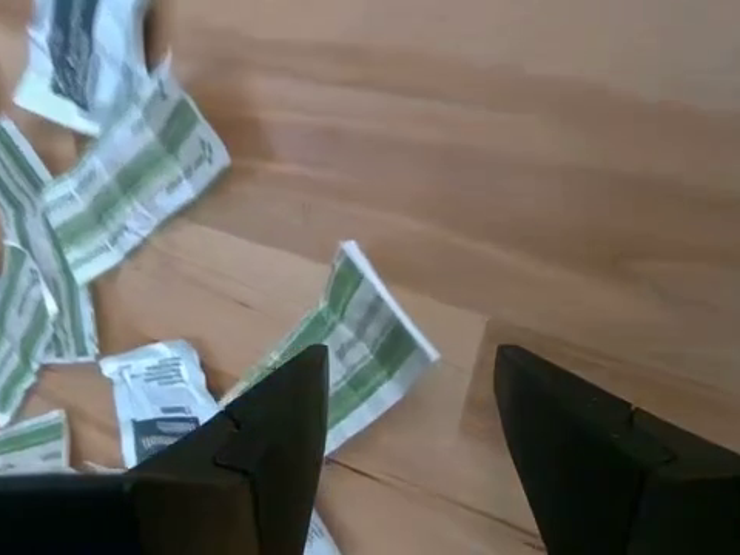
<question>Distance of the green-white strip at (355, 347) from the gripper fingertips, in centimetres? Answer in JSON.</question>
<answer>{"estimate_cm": 2.5}</answer>
